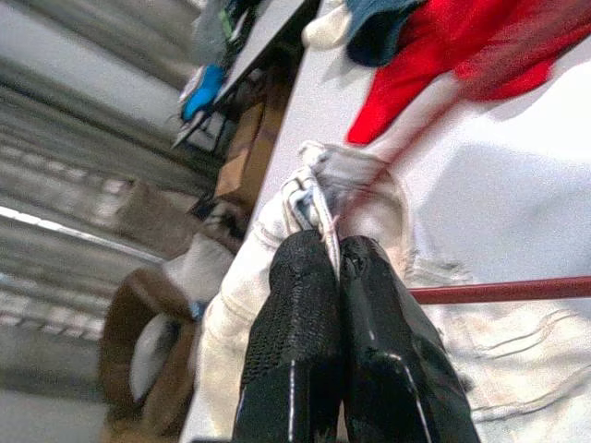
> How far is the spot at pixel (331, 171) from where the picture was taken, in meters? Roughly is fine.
0.11 meters
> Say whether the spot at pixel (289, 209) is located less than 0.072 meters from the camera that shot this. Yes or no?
no
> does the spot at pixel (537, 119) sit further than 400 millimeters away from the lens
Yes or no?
no
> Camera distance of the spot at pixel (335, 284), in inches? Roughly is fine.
3 inches
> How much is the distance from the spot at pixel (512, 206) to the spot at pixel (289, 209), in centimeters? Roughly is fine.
21 centimeters
